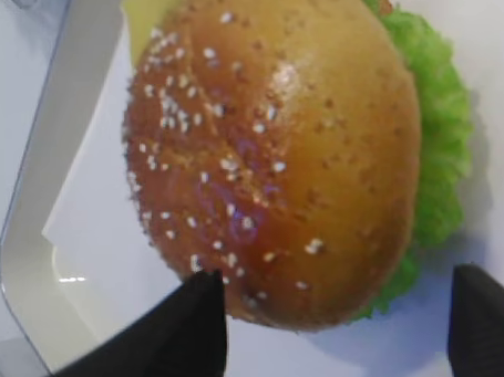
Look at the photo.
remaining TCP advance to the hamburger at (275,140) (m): 0.007
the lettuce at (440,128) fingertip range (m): 0.064
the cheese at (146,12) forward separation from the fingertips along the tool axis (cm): 7.6
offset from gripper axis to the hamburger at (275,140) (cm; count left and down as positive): (+1.2, -4.1)
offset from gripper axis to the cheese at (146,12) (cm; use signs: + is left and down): (+5.7, -6.3)
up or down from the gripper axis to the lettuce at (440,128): up
